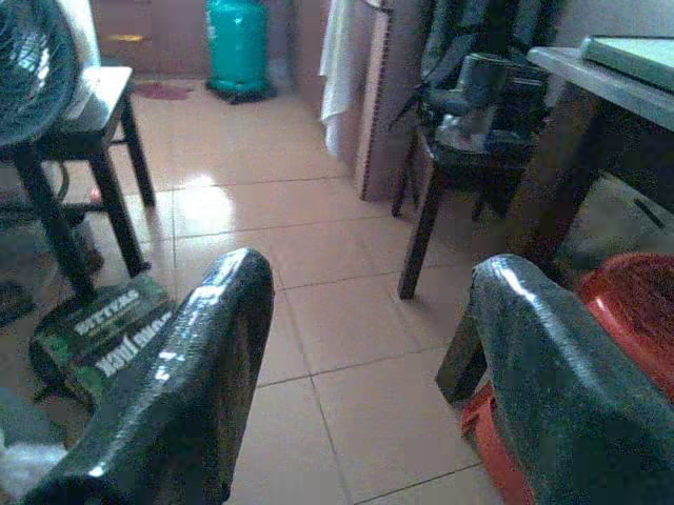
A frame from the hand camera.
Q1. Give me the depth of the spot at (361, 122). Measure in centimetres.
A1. 137.1

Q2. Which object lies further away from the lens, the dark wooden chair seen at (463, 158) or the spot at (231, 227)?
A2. spot at (231, 227)

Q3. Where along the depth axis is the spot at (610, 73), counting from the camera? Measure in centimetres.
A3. 51.4

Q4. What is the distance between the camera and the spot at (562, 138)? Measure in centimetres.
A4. 57.6

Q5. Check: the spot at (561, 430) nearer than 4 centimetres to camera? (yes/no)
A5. no

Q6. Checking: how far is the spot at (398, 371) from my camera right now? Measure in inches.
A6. 36.9

